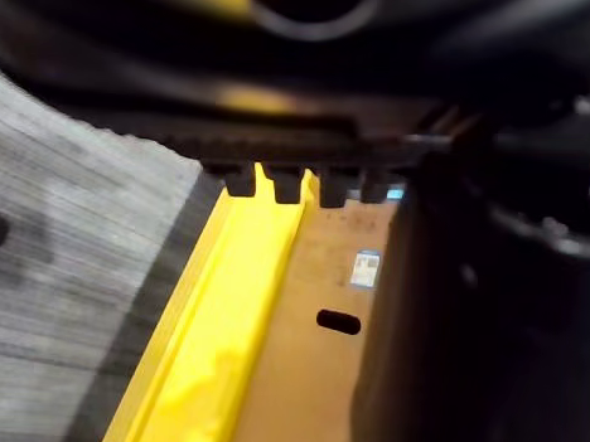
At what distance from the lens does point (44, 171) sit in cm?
61.0

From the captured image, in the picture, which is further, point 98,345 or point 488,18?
point 98,345

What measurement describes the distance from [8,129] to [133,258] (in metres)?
0.29

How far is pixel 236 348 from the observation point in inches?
26.02

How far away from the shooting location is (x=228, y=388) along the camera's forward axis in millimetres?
657

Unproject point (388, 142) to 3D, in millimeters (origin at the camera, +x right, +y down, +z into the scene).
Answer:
(16, -13, 61)

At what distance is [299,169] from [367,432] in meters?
0.07

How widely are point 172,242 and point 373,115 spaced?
791 mm

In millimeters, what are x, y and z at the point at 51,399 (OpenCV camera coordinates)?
(-408, 300, 658)

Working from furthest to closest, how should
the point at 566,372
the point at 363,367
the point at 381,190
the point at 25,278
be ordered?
the point at 25,278
the point at 381,190
the point at 363,367
the point at 566,372

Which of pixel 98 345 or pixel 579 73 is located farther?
pixel 98 345

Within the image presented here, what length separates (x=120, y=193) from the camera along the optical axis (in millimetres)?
702

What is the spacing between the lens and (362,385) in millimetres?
63

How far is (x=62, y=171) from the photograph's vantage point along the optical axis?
0.63m

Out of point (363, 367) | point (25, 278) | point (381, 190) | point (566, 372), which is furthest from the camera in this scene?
point (25, 278)

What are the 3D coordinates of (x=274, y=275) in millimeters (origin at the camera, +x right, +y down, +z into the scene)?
(-38, 101, 710)

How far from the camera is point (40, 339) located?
634 millimetres

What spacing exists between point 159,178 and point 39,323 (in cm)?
31.4

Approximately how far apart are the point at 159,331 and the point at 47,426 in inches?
11.55

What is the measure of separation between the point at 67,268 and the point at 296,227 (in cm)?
39.7

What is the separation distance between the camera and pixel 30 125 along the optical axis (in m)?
0.59

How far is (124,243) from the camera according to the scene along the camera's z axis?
2.364 feet

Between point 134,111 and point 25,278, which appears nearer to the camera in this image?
point 134,111
